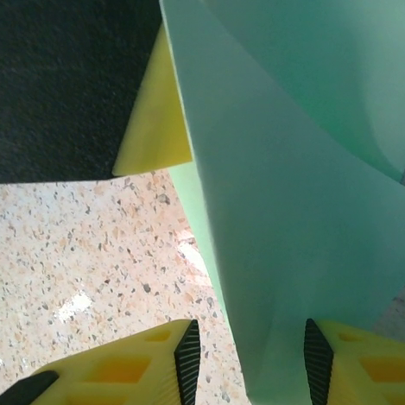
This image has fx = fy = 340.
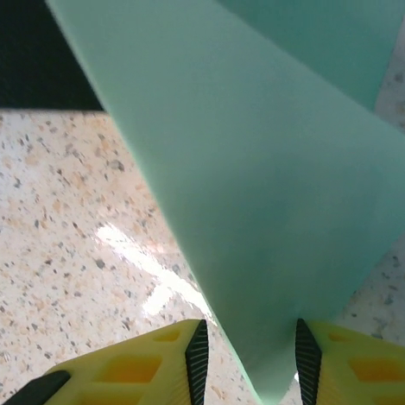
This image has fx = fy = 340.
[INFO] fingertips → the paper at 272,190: 4.1 cm.
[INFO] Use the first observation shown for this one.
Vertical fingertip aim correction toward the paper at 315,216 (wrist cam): Up.
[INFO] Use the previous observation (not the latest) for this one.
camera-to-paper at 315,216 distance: 8.8 cm.
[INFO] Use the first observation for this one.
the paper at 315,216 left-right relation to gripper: Right.
